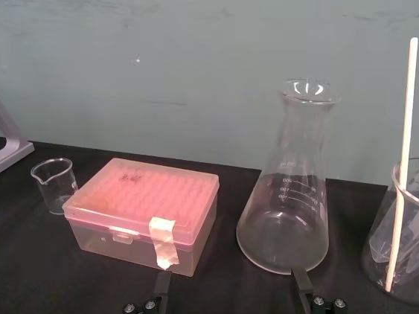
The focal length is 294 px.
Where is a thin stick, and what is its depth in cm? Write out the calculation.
Position in the image: (403, 166)
Edge pixels: (390, 290), (415, 37)
Apparent span = sqrt((415 - 390)^2 + (290 - 37)^2) = 254 px
Real span ≈ 19.8 cm
Distance from the camera = focal length * real span / apparent span = 294 * 19.8 / 254 = 22.9 cm
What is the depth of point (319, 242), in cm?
25.3
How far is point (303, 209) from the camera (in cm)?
22.9
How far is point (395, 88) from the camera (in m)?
0.523
